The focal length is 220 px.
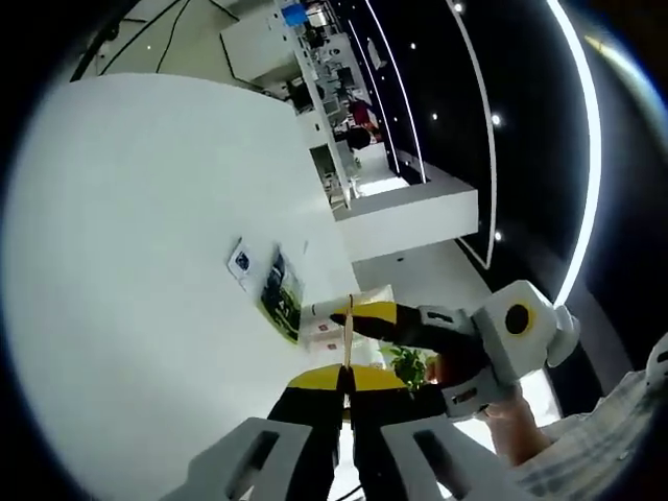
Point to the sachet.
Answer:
(349, 336)

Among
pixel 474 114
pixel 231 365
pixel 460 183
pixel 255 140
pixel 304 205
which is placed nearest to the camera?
pixel 231 365

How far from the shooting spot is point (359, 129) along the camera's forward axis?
11.927 feet

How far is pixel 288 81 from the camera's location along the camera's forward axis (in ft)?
7.17

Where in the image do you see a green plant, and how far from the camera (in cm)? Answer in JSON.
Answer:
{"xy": [407, 365], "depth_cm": 103.2}

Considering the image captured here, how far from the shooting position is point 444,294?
116.90 inches

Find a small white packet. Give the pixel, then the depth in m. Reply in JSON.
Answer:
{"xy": [241, 259], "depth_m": 0.284}

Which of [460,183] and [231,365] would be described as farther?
[460,183]

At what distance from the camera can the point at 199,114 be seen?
0.21 metres

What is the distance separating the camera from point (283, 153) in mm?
558

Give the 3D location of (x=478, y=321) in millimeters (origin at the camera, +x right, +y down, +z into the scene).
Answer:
(120, 51, 166)

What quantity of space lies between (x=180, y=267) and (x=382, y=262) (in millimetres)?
3717

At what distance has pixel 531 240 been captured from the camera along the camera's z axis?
189.4 centimetres

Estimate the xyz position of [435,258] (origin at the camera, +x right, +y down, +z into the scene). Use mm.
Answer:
(1576, -105, 3569)

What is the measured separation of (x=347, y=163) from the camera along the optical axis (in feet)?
10.92

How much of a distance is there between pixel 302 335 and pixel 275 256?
0.515 feet

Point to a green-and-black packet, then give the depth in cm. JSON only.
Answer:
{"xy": [278, 296], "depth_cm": 35.8}

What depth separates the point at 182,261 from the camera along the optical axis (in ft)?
0.58

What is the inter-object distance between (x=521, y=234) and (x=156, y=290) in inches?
121.54

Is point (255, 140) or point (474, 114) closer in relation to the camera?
point (255, 140)

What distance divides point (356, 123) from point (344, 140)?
1452mm
